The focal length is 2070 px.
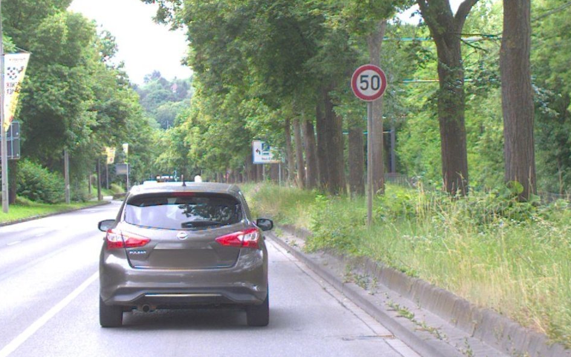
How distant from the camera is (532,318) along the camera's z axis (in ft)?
49.3

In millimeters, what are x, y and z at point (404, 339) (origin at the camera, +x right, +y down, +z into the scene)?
(1156, 1554, 20148)

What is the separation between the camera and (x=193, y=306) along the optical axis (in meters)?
20.4

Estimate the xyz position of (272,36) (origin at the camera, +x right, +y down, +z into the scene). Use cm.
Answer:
(-37, -408, 5982)

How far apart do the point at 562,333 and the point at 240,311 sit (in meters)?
6.89

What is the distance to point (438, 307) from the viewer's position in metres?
22.0

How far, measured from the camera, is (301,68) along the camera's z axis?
72.0 metres

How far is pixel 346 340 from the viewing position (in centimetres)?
2014

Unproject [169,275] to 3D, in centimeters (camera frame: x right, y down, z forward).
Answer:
(-114, 95, 2040)

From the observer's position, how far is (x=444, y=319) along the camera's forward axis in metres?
20.6

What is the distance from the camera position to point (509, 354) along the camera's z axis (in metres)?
16.4

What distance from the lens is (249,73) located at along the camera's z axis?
66.7m

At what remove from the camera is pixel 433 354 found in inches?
717
